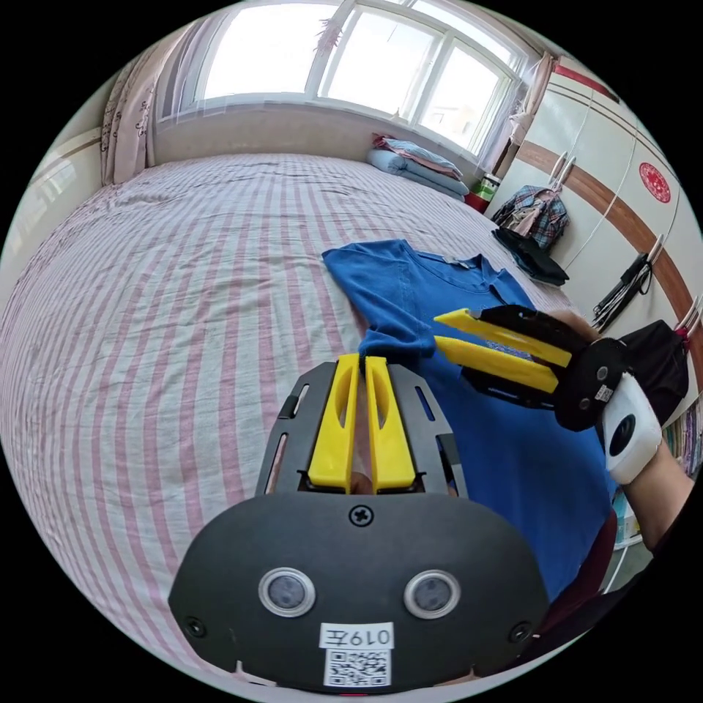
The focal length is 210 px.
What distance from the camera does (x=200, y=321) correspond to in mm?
229

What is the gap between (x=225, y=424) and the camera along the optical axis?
176mm

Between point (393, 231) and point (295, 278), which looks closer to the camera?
point (295, 278)

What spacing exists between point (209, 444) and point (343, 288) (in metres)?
0.28

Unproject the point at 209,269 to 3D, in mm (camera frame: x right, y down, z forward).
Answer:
(-245, -148, 281)

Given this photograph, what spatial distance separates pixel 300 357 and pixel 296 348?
0.01 meters

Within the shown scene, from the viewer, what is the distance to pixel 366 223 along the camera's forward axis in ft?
1.61

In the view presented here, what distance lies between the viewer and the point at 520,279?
0.64 metres

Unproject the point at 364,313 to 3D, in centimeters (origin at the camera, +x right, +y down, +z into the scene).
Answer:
(1.5, -5.9, 28.2)

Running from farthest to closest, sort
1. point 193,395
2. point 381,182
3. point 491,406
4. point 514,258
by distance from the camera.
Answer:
point 381,182 > point 514,258 > point 491,406 > point 193,395

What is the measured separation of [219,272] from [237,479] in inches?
12.10

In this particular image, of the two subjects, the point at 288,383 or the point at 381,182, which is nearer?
the point at 288,383

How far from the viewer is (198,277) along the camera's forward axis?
0.27 meters

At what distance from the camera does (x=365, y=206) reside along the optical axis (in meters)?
0.57

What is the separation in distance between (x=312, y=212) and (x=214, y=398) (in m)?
0.52

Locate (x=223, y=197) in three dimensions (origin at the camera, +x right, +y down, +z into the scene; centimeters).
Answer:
(-40.0, -48.8, 44.4)

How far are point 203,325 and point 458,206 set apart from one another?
149.0 cm

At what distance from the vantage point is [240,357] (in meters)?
0.22

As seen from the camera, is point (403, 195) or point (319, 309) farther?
point (403, 195)

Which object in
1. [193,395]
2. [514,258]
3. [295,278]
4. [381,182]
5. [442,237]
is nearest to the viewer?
[193,395]

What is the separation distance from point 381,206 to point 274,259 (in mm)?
511

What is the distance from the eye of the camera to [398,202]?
694mm

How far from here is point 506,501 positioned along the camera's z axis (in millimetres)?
177
